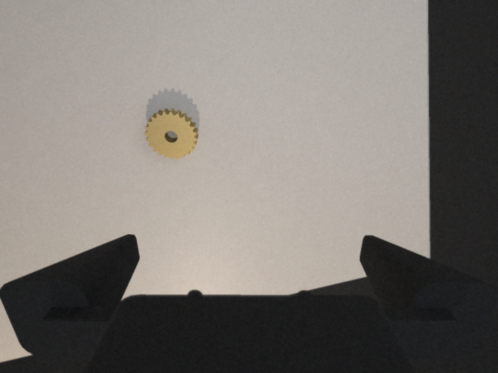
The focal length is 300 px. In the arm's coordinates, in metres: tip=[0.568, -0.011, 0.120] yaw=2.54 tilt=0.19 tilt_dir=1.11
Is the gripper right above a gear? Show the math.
Gear: pixel (174, 125)
Spot straight below the gripper: (245, 139)
Offset right in the picture ≈ -0.055 m
Offset up in the picture ≈ 0.017 m
Picture right, in the arm's axes = (cos(yaw), sin(yaw)) = (cos(2.54), sin(2.54)) = (-0.824, 0.566)
Picture up, in the arm's axes = (-sin(yaw), cos(yaw)) = (-0.566, -0.824)
Move = offset right × picture right + offset up × picture up = -0.055 × (-0.824, 0.566) + 0.017 × (-0.566, -0.824) = (0.036, -0.045) m
New position = tip + move = (0.568, -0.011) + (0.036, -0.045) = (0.604, -0.056) m
Distance to move = √(0.036² + (-0.045)²) = 0.058 m
Lined up (within 0.02 m)? 0.058 ≥ 0.02, so no
